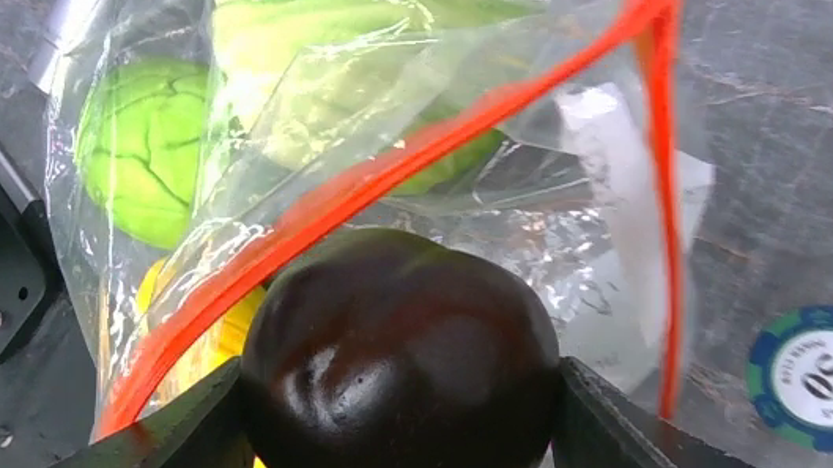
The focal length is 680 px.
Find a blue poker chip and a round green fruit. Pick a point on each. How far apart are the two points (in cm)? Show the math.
Blue poker chip: pixel (830, 377), depth: about 18.5 cm
Round green fruit: pixel (144, 111), depth: about 21.2 cm
Offset in the image plane: about 21.4 cm
Depth offset = 21.2 - 18.5 = 2.7 cm
Total distance = sqrt(offset in the image plane^2 + depth offset^2) = sqrt(21.4^2 + 2.7^2) = 21.6 cm
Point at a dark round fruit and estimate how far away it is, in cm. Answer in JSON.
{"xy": [399, 363], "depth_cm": 11.5}
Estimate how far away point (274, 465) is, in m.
0.125
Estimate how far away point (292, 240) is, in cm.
13.0
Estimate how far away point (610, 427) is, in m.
0.103
